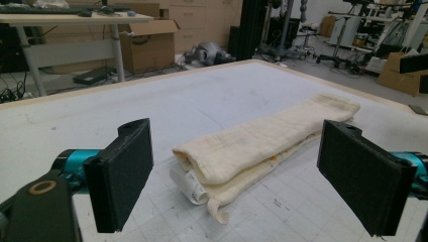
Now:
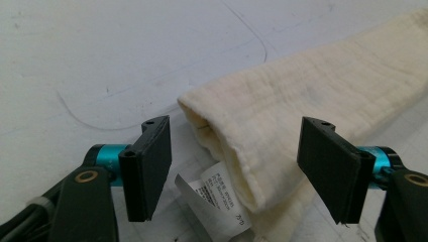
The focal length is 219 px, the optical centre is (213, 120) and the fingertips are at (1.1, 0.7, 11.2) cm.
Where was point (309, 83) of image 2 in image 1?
[241, 136]
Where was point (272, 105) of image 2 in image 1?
[220, 148]
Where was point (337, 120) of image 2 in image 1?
[254, 149]
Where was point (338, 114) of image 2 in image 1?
[255, 147]
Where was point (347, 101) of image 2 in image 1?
[261, 141]
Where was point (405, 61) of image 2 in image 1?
[299, 119]
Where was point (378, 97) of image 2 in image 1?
[278, 137]
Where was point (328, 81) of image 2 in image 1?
[252, 134]
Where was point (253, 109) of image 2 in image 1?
[210, 150]
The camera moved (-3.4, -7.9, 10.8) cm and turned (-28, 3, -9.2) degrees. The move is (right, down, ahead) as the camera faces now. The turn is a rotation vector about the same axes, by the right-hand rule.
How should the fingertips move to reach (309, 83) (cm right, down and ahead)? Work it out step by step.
In image 1: (241, 136)
Lens distortion: small
Without the rotation = (241, 136) rotated by (28, -3, 9.2) degrees = (237, 28)
Disparity in x = 237 - 309 = -72 px
Pixels from centre = 237 - 213 = 24 px
Depth = (focal length * move right - pixels from centre * move ahead) / disparity = (219 * (-3.4) - 24 * 10.8) / (-72) = (-744.6 - 259.2) / (-72) = -1003.8 / (-72) = 13.9 cm
Right of the camera = (x - centre x) * depth / focal length = (309 - 213) * 13.9 / 219 = 6.1 cm
Down from the camera = (y - centre y) * depth / focal length = (83 - 120) * 13.9 / 219 = -2.3 cm
From the fingertips = (right, down, depth) - fingertips = (6.1, -2.3, 13.9) - (1.1, 0.7, 11.2) = (5.0, -3.0, 2.7) cm
Would the fingertips close on that exact spot? no
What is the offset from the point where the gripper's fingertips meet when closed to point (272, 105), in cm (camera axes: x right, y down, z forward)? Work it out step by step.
In image 1: (220, 148)
Lens distortion: small
Without the rotation = (220, 148) rotated by (28, -3, 9.2) degrees = (213, 38)
Disparity in y = 38 - 105 = -67 px
Pixels from centre = 38 - 120 = -82 px
Depth = (focal length * move down - pixels from centre * move ahead) / disparity = (219 * (-7.9) - (-82) * 10.8) / (-67) = (-1730.1 - (-885.6)) / (-67) = -844.5 / (-67) = 12.6 cm
Right of the camera = (x - centre x) * depth / focal length = (272 - 213) * 12.6 / 219 = 3.4 cm
Down from the camera = (y - centre y) * depth / focal length = (105 - 120) * 12.6 / 219 = -0.9 cm
From the fingertips = (right, down, depth) - fingertips = (3.4, -0.9, 12.6) - (1.1, 0.7, 11.2) = (2.3, -1.6, 1.4) cm
Would the fingertips close on that exact spot? no
